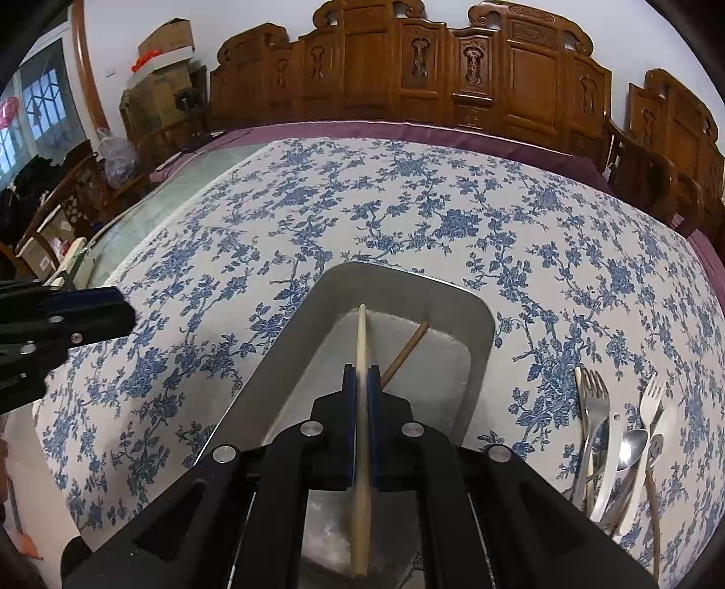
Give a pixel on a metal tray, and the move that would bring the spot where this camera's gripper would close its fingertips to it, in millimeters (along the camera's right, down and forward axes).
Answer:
(471, 317), offset (75, -28, 54)

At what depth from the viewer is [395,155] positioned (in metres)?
0.456

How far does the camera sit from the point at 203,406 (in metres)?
0.195

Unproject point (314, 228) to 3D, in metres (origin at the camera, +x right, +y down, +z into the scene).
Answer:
(-0.056, -0.094, 0.327)

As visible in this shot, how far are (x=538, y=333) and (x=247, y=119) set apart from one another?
170.7 cm

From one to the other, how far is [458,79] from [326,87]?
60.3cm

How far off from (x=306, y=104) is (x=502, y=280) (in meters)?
1.335

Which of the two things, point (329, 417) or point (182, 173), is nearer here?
point (329, 417)

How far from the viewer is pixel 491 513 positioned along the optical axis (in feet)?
0.169

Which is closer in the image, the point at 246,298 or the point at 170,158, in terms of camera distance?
the point at 246,298

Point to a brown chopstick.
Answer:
(654, 512)

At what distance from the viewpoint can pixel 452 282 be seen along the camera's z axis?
9.94 inches

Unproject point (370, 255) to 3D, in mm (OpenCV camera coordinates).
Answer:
(10, -52, 285)

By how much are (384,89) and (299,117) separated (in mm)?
460

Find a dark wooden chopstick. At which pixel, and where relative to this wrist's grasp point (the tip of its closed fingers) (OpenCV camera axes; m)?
(405, 348), offset (0.033, -0.004, 0.082)

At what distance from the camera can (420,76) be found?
2.744 ft

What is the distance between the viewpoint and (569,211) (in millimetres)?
322

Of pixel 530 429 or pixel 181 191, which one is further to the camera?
pixel 181 191

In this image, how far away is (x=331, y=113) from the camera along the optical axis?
1.077 meters

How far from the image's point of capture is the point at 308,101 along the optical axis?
1076mm

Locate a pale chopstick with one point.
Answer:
(361,335)
